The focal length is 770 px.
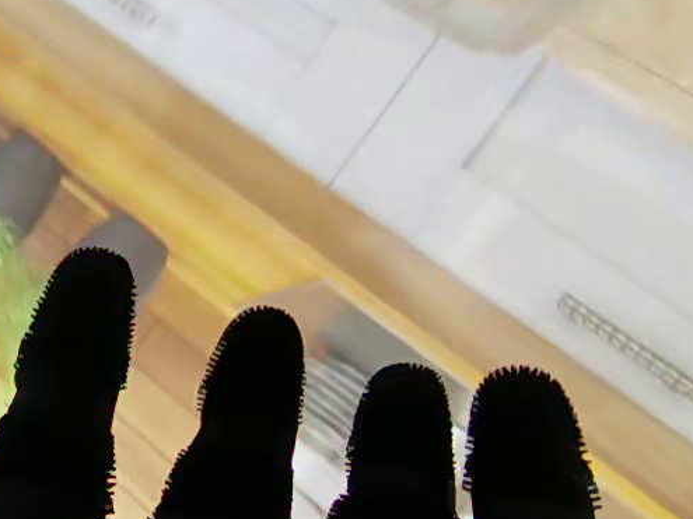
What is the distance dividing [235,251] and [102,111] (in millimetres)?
118

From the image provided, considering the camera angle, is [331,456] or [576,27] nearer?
[576,27]

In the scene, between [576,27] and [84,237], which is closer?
[576,27]

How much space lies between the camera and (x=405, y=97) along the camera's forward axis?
424 millimetres

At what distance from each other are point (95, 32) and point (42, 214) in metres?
0.116

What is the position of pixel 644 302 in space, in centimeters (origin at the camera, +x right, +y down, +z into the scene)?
(14.0, 1.9, 42.2)

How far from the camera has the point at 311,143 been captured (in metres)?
0.429

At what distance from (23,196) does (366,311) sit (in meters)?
0.211

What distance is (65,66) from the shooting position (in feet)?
1.439

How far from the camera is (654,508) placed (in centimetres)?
42.0

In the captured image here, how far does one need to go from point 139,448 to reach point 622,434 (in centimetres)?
24.3

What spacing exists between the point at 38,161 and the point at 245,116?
0.424 ft

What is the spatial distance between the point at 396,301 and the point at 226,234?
9.8 centimetres

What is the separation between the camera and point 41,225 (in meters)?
0.428

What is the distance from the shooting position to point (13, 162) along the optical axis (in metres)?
0.434

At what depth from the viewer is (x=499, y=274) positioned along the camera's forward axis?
1.396 feet

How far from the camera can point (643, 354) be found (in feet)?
1.388

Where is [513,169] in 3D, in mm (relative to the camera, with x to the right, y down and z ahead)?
(82, -47, 422)

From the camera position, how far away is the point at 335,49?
426mm

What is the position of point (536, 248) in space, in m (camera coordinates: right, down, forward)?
(0.092, -0.007, 0.424)
